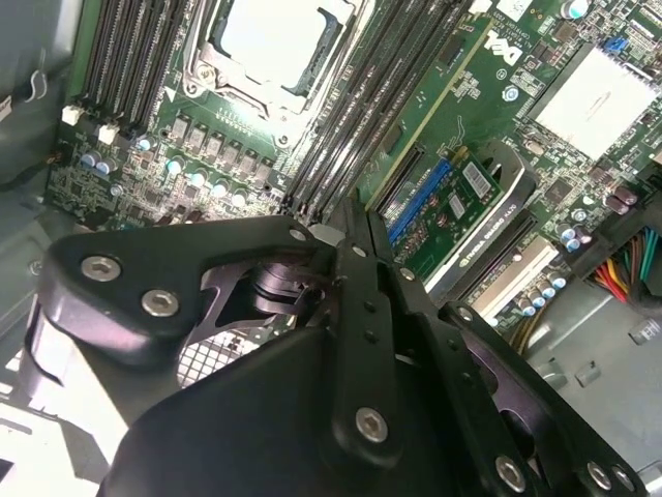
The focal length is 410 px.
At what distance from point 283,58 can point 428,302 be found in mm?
148

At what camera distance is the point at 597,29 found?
0.648 feet

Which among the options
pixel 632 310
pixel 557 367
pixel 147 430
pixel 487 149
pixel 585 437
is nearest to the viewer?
pixel 147 430

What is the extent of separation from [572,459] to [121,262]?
0.098 meters

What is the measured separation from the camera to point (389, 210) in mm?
254

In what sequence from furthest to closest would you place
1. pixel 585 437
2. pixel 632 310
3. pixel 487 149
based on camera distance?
1. pixel 632 310
2. pixel 487 149
3. pixel 585 437

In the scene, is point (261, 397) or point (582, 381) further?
point (582, 381)

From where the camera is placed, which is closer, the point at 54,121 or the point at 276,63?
the point at 276,63

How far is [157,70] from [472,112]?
0.557 feet

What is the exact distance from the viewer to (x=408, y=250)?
0.226m

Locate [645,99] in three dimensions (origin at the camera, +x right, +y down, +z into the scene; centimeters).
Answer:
(15.8, -7.3, 20.2)

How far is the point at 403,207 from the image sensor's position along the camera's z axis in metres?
0.252

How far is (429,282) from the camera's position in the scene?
193 millimetres

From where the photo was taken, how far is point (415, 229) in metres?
0.230

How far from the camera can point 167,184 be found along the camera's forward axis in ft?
0.829

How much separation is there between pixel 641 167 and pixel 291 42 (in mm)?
206

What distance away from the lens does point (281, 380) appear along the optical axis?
0.074 meters

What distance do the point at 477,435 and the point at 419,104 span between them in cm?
17.7

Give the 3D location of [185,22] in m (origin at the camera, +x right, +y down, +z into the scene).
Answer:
(-0.073, -0.113, 0.206)

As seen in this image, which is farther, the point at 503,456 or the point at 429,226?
the point at 429,226

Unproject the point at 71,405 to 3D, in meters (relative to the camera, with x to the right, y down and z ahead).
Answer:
(-0.048, 0.030, 0.075)

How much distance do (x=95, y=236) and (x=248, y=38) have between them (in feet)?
0.521

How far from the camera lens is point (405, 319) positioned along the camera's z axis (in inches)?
4.31
